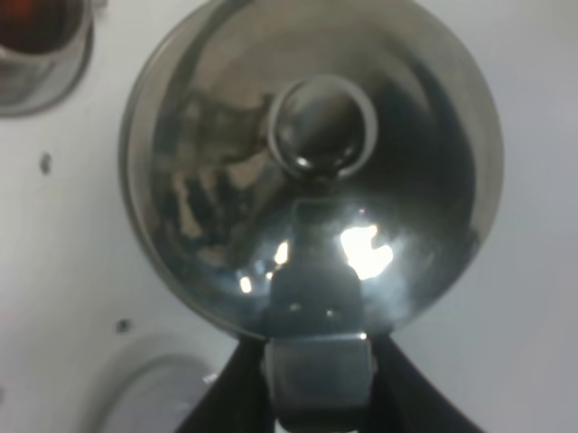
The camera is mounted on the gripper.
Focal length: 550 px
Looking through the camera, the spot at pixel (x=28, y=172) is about 25.6 cm away.
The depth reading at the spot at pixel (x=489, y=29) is 38.9 cm.
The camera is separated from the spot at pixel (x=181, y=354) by 32.4 cm.
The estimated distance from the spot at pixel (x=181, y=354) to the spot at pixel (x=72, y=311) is 7.6 cm.
